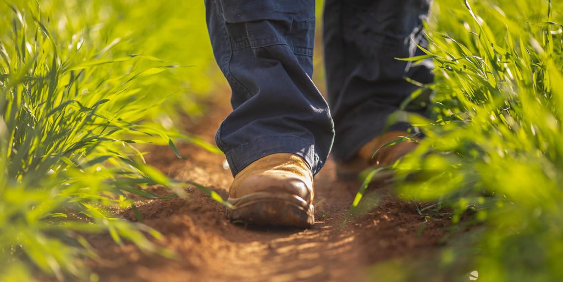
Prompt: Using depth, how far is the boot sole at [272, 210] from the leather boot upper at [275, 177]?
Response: Approx. 1.7 in

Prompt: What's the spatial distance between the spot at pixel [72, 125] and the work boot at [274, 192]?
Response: Approx. 11.4 in

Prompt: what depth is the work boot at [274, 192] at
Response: Approx. 39.0 in

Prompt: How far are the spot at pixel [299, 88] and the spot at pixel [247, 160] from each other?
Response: Approx. 5.3 in

